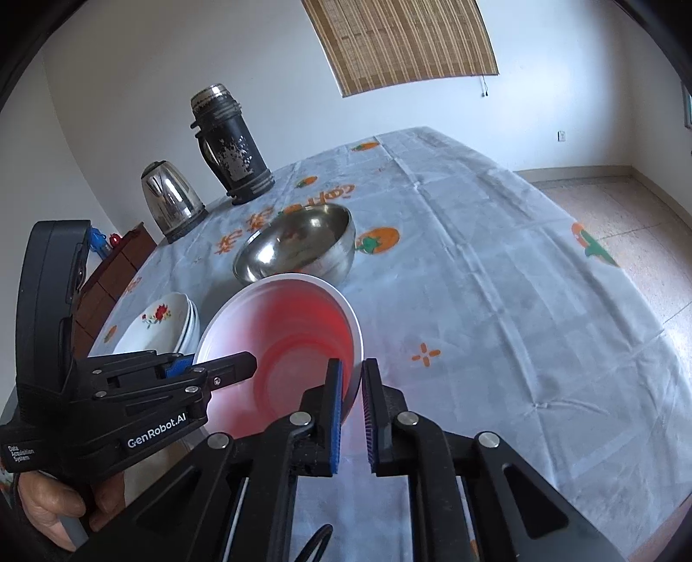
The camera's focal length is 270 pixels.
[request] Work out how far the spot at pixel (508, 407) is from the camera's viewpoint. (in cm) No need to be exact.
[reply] 14 centimetres
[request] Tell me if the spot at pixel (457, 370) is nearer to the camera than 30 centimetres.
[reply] yep
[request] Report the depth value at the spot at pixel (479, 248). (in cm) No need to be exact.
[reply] 25 centimetres
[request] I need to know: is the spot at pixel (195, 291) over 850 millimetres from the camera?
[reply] nope
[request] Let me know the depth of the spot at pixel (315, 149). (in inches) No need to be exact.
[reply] 66 inches
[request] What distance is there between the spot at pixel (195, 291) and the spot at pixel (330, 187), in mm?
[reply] 312 millimetres
